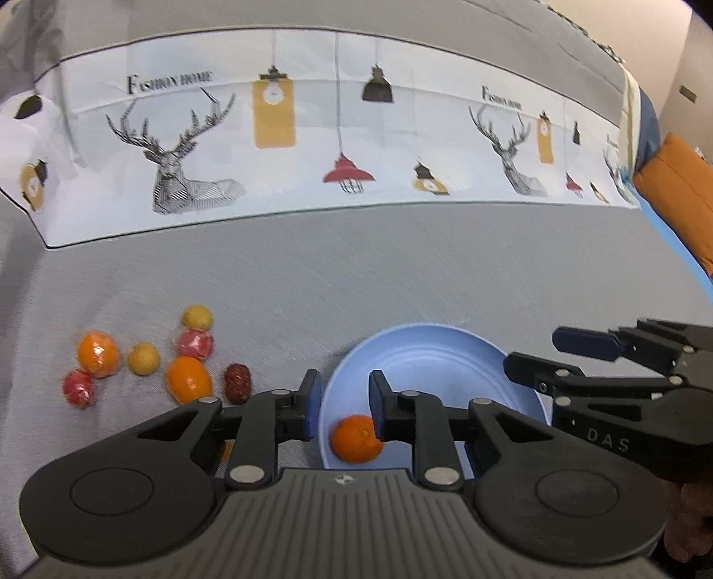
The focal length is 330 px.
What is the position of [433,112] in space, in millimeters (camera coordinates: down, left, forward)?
(-327, -152, 506)

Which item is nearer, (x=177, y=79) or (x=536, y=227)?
(x=177, y=79)

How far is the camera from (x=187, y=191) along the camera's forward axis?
1.278 ft

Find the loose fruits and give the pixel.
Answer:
[147, 356]

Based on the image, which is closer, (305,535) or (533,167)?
(305,535)

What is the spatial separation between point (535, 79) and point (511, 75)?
0.087 metres

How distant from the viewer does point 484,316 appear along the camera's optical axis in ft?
1.135

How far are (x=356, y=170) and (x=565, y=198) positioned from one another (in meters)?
0.518

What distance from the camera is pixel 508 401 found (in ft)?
0.900

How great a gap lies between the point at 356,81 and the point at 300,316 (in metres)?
0.386

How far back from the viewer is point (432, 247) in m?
0.409

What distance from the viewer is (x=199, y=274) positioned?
31.9 centimetres

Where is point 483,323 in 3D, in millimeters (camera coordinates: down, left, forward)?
(28, -148, 339)

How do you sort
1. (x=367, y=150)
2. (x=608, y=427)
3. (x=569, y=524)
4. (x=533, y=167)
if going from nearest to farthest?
(x=569, y=524)
(x=608, y=427)
(x=367, y=150)
(x=533, y=167)

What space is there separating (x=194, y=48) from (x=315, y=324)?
423mm

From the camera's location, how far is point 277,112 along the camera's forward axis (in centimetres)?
42.6

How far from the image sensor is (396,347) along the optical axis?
0.940ft

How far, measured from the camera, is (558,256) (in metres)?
0.458
